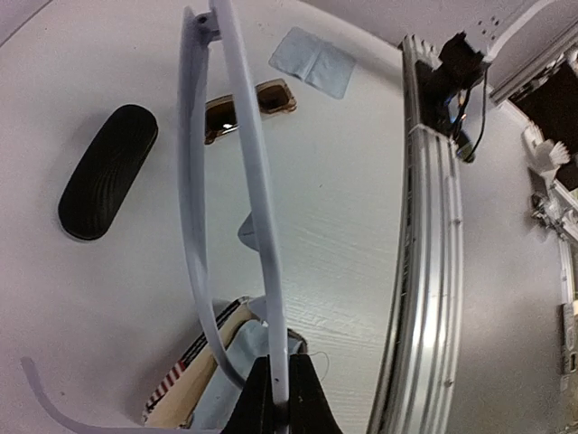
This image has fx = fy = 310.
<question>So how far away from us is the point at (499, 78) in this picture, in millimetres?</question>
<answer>619 mm</answer>
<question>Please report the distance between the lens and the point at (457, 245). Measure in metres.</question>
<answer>0.412 m</answer>
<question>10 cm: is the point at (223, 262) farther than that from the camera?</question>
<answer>yes</answer>
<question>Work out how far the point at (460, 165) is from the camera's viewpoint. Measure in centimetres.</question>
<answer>49.3 cm</answer>
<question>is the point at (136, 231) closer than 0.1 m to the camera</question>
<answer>no</answer>
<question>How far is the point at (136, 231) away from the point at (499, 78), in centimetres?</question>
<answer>88.1 cm</answer>
